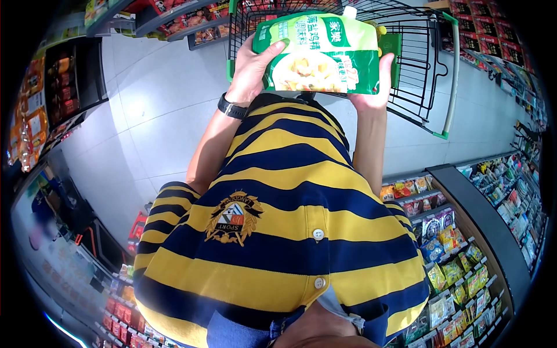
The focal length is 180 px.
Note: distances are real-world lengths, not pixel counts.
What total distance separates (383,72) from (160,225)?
391 millimetres

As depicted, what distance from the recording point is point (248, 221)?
181 millimetres

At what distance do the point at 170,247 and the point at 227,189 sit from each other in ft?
0.338

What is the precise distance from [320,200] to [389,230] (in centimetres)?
10.8

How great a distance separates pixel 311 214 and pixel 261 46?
287 mm

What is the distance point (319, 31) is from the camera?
0.739 ft

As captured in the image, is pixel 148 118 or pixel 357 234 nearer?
pixel 357 234

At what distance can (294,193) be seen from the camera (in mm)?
202

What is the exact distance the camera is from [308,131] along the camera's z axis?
1.007 feet

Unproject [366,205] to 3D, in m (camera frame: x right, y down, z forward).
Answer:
(0.121, 0.047, 0.227)

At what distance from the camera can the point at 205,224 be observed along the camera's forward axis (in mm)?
191

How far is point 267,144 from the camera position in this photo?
0.274m

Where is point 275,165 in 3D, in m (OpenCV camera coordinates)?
(-0.007, -0.010, 0.278)

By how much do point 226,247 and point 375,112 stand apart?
1.010ft

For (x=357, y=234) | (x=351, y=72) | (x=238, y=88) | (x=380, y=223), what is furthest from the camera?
(x=238, y=88)

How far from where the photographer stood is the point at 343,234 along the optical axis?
0.176 meters

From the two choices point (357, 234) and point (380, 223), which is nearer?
point (357, 234)

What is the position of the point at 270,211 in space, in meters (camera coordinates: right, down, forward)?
(-0.011, 0.042, 0.187)

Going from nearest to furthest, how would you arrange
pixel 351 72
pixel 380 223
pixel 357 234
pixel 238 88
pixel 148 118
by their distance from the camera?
pixel 357 234, pixel 380 223, pixel 351 72, pixel 238 88, pixel 148 118

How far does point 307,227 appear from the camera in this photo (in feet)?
0.556

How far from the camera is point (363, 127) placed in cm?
30.7

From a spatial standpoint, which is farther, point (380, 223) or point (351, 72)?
point (351, 72)

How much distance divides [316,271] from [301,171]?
123 mm
